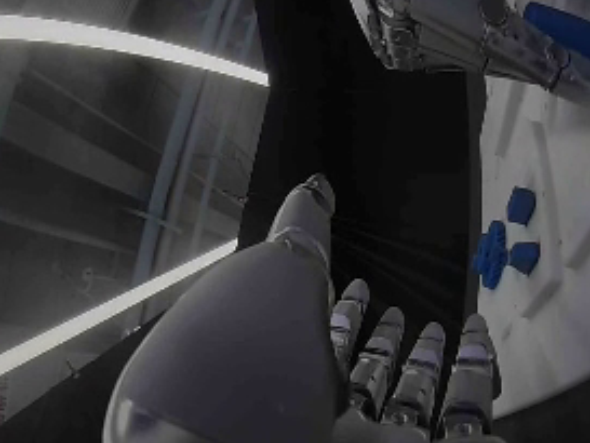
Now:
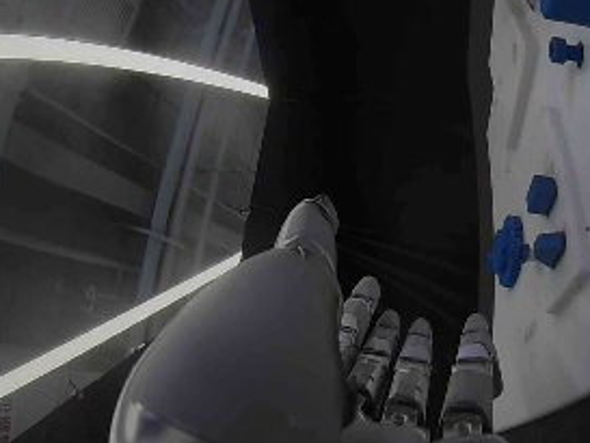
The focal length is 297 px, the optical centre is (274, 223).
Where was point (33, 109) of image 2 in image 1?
[33, 89]
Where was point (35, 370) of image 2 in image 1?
[31, 350]
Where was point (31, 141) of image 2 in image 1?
[30, 122]
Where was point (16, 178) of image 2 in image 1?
[15, 158]
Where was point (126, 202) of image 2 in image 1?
[124, 184]
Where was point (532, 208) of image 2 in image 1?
[512, 217]
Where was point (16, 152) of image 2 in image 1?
[15, 132]
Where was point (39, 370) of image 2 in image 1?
[36, 350]
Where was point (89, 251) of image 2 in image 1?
[86, 233]
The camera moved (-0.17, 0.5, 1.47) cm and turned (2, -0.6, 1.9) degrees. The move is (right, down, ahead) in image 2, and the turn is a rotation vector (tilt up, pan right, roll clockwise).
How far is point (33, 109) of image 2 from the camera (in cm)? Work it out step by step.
Same point in image 1: (33, 89)
Lens distortion: too large to triangulate
Estimated depth ≈ 152.5 cm
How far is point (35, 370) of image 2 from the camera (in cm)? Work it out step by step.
Same point in image 1: (31, 350)
Lens distortion: too large to triangulate
Estimated depth ≈ 116.6 cm
